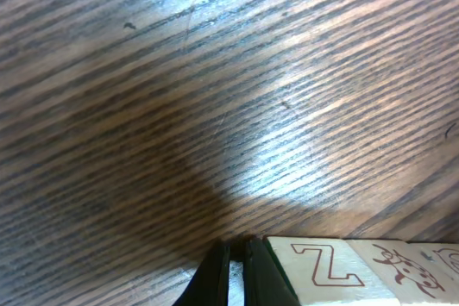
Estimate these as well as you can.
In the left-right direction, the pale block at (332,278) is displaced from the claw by 1.2 inches to the right.
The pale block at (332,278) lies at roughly 3.2 inches from the camera.
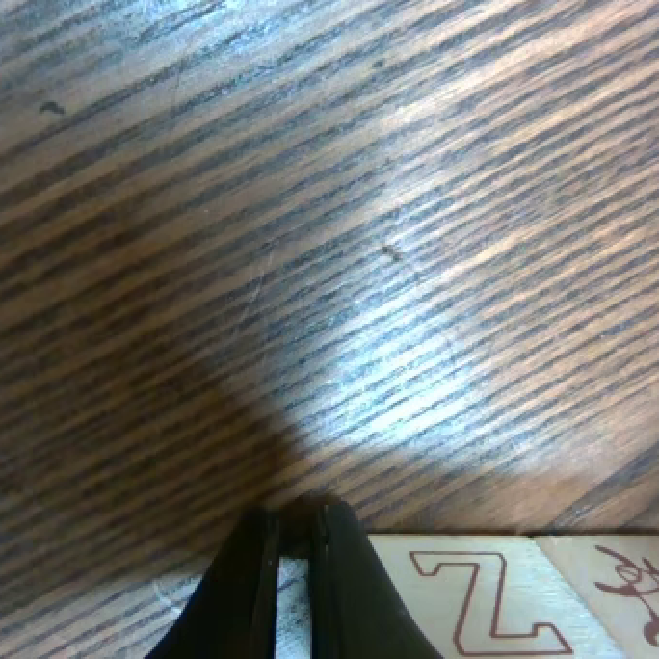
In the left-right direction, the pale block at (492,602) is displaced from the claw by 1.2 inches to the right.
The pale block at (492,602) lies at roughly 3.4 inches from the camera.
